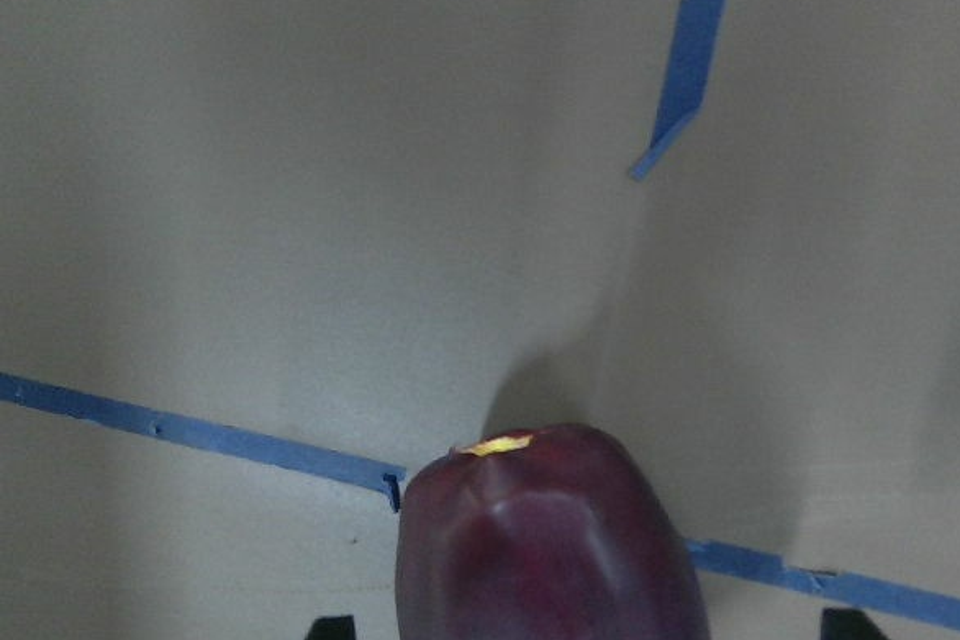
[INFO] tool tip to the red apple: 9 millimetres
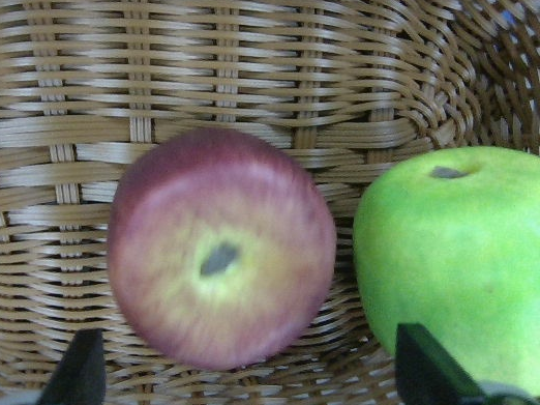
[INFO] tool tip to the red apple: 51 millimetres
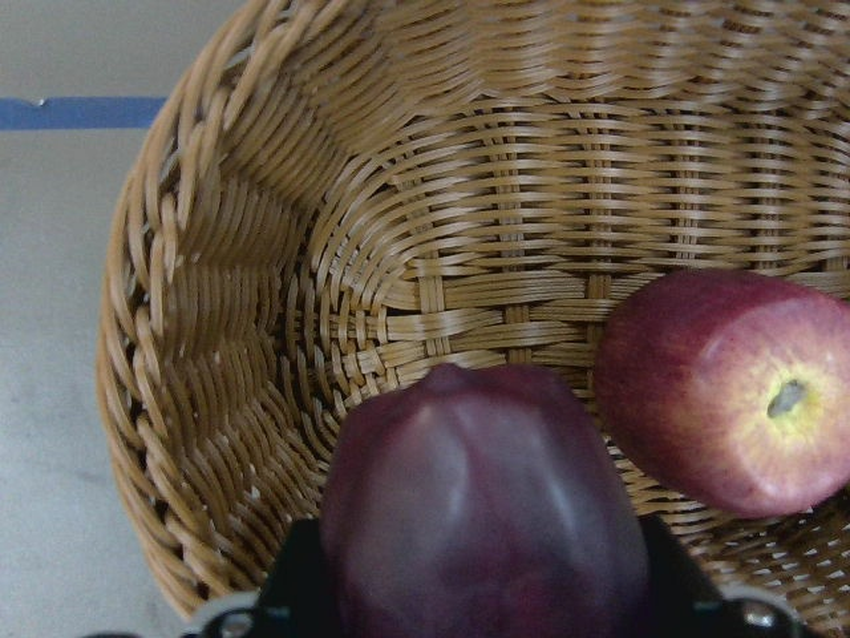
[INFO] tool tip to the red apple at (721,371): 83 millimetres
